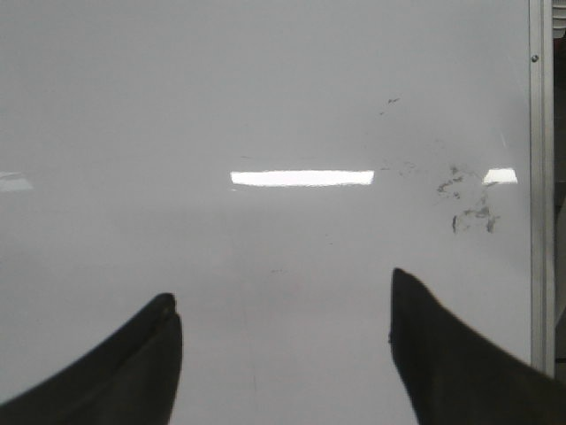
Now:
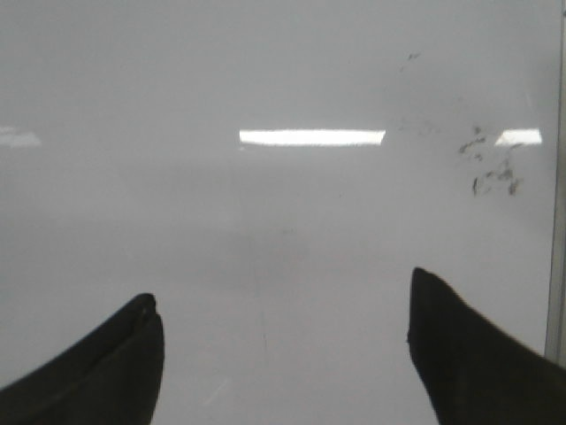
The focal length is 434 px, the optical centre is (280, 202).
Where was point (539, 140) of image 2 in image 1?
[513, 178]
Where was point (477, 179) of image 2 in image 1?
[456, 217]
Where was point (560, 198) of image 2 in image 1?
[536, 234]
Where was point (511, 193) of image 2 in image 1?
[489, 230]
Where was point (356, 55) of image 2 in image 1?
[339, 101]
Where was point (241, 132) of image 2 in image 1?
[232, 174]
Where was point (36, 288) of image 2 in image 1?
[26, 330]
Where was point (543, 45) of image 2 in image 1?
[512, 91]
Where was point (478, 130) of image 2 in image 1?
[455, 170]
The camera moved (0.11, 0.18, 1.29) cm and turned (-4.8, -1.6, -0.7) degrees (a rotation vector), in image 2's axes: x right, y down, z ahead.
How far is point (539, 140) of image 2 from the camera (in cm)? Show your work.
Match in image 1: (513, 178)
Lens distortion: small
Without the rotation = (513, 178) rotated by (4.8, 1.6, 0.7) degrees = (531, 144)
Parallax in x = 531 − 539 = -8 px, too small to triangulate
Depth ≈ 36.4 cm
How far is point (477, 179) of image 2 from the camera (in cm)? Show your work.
Match in image 1: (456, 217)
Lens distortion: small
Without the rotation = (456, 217) rotated by (4.8, 1.6, 0.7) degrees = (470, 183)
Parallax in x = 470 − 477 = -7 px, too small to triangulate
Depth ≈ 36.8 cm
